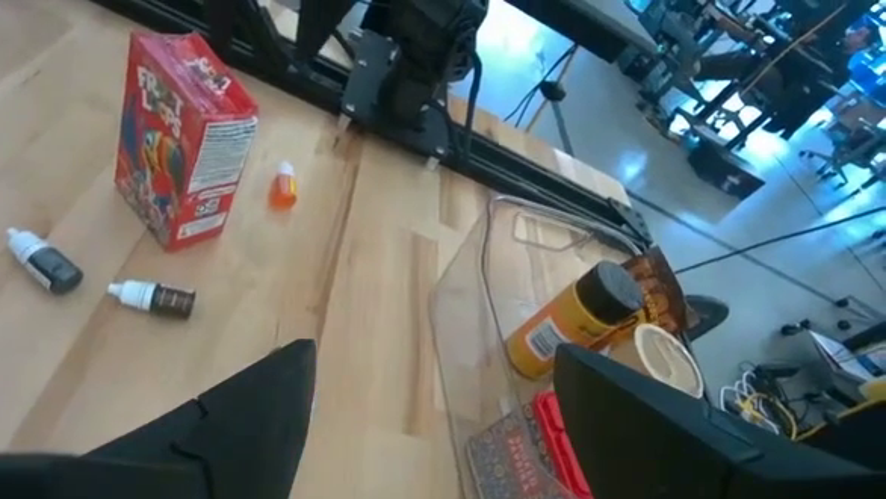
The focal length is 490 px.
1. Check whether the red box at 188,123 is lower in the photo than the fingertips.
No.
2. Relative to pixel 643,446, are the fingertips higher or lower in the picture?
Higher.
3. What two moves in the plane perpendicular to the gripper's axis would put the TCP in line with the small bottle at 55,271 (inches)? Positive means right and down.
[-8.1, 1.6]
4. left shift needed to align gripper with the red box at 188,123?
Yes.
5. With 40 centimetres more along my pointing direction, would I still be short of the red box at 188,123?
No.
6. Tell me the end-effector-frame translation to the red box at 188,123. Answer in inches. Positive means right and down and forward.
[-5.0, -1.5, 7.4]
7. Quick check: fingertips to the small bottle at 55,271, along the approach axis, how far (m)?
0.165
